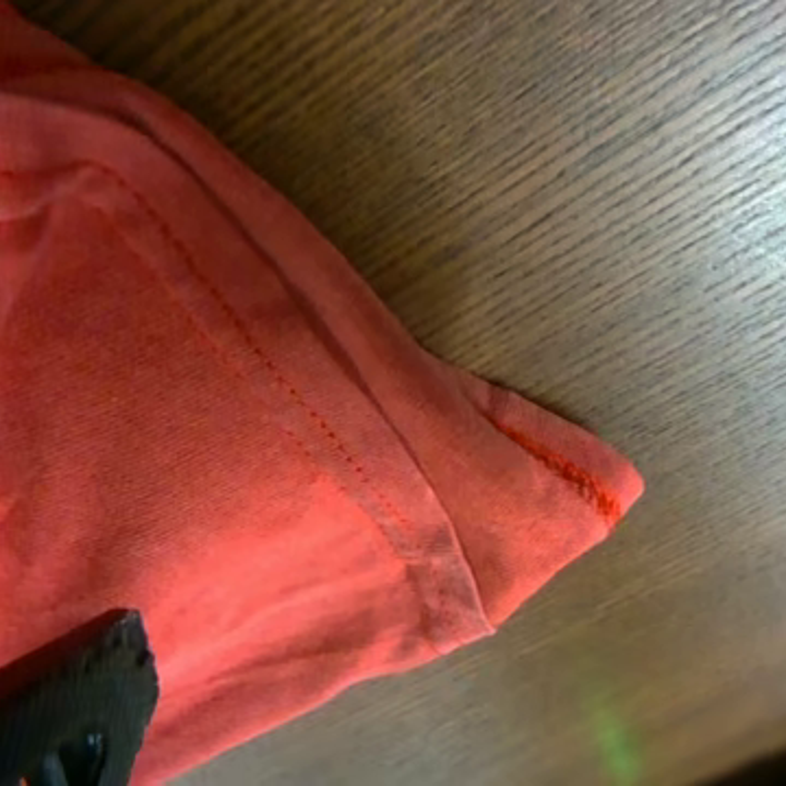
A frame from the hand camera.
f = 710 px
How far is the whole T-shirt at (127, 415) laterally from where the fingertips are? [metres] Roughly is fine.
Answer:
0.06 metres left.
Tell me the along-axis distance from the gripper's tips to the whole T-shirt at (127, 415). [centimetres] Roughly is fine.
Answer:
4 centimetres.
